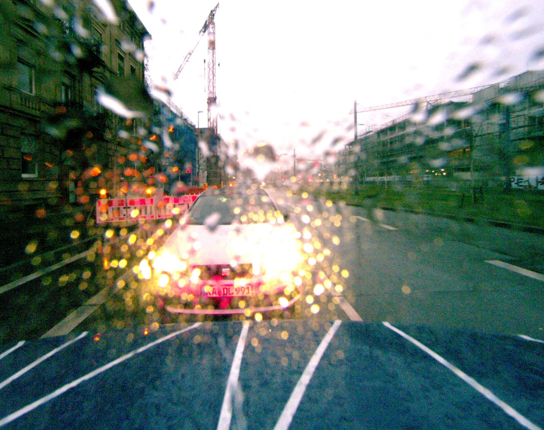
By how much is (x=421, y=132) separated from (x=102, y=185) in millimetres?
79894

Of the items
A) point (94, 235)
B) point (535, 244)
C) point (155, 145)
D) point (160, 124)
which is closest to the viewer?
point (535, 244)

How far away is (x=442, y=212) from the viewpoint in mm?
12764

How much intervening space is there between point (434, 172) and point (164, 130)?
234ft

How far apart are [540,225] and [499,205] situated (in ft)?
32.9

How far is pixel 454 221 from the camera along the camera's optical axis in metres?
9.88

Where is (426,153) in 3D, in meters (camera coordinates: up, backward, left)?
(16.14, -71.31, -38.98)

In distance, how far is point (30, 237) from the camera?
7.70m

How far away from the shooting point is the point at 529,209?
48.6 feet

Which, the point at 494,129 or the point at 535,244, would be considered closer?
the point at 535,244

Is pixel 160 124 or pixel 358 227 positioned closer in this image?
pixel 358 227

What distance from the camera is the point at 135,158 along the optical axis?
2131 centimetres

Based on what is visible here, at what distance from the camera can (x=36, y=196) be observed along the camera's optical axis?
1085 cm

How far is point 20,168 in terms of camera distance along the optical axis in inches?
395

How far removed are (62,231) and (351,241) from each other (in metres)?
9.61

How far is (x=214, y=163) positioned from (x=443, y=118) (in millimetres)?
60354

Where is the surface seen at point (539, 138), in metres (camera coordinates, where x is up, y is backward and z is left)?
(13.16, -48.14, -44.20)

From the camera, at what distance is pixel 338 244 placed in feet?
23.7

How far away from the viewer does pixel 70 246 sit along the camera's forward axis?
283 inches

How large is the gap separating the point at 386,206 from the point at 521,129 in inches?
2041

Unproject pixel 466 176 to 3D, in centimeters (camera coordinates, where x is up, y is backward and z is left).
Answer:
(762, -5356, -3607)

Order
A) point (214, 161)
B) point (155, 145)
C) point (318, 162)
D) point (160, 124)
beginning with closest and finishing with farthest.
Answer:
point (155, 145)
point (160, 124)
point (214, 161)
point (318, 162)

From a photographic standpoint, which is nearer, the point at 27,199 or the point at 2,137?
the point at 2,137
